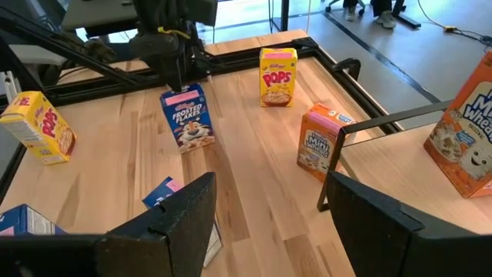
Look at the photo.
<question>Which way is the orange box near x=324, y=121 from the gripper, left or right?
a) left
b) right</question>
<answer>b)</answer>
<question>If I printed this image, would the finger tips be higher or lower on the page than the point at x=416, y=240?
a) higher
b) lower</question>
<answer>a)</answer>
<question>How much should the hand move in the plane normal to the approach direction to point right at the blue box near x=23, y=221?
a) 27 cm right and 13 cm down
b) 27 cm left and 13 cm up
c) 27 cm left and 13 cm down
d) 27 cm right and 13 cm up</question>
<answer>c)</answer>
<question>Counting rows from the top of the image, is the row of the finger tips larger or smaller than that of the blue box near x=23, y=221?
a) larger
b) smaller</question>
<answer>b)</answer>
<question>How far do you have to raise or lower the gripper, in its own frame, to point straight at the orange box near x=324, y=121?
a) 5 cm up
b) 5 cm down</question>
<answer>b)</answer>
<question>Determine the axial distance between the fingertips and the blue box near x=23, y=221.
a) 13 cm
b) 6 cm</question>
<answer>a)</answer>
